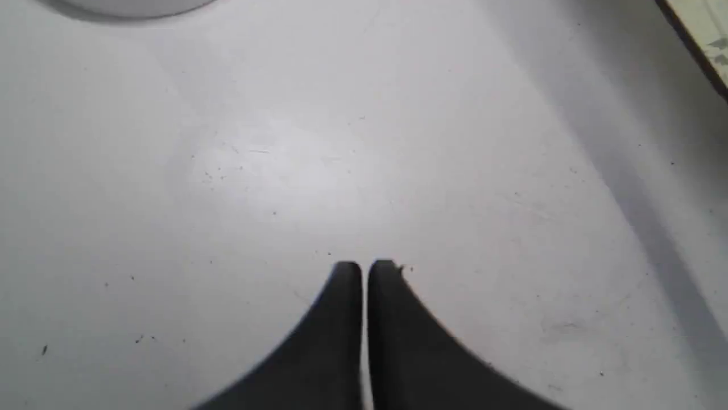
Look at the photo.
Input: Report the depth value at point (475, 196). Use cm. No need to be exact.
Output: Close to 27 cm.
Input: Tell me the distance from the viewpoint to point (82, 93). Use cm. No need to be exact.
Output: 28 cm from the camera.
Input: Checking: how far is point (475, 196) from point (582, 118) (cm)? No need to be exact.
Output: That's roughly 9 cm.
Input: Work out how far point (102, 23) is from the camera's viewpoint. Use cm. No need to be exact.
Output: I'd estimate 30 cm.
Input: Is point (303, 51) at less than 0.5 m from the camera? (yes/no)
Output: yes
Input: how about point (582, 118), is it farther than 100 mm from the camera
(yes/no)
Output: yes
